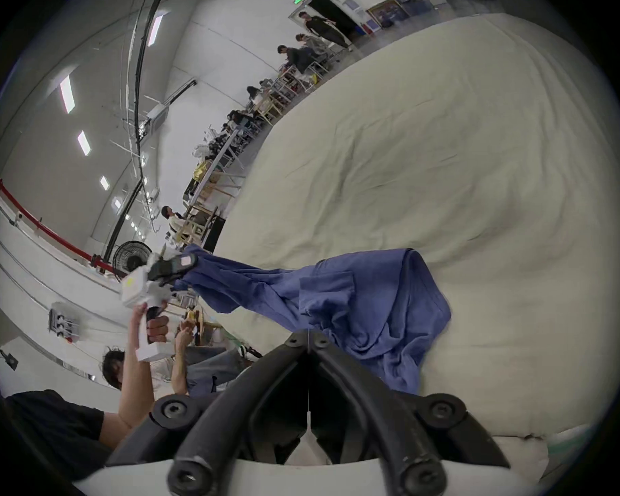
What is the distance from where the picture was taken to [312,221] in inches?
17.39

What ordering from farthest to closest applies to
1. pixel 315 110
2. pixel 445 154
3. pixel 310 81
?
1. pixel 310 81
2. pixel 315 110
3. pixel 445 154

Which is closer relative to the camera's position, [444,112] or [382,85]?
[444,112]

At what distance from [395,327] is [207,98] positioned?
1032.1cm

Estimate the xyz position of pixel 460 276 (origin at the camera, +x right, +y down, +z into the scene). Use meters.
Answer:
(0.178, 0.034, 0.183)

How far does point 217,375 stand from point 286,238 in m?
0.638

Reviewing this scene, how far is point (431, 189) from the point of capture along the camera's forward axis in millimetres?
248

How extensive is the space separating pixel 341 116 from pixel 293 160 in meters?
0.249

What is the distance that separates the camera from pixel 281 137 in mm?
1034

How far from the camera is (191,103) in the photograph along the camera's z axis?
6425 millimetres

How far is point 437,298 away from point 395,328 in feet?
0.208

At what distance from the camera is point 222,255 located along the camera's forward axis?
2.938ft

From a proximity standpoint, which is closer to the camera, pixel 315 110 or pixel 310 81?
pixel 315 110

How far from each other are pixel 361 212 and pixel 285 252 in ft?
0.711

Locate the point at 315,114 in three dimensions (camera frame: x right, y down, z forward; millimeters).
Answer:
(30, -632, 776)

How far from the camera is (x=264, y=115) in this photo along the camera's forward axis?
14.716 feet

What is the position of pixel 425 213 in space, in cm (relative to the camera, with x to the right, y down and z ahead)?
(16.7, -4.9, 24.5)

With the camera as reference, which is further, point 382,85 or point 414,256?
point 382,85

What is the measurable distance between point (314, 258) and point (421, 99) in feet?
1.500

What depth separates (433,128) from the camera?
0.275m

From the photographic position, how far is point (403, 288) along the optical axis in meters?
0.215

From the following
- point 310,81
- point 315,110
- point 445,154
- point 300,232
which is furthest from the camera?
point 310,81

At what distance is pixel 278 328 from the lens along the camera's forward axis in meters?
0.385
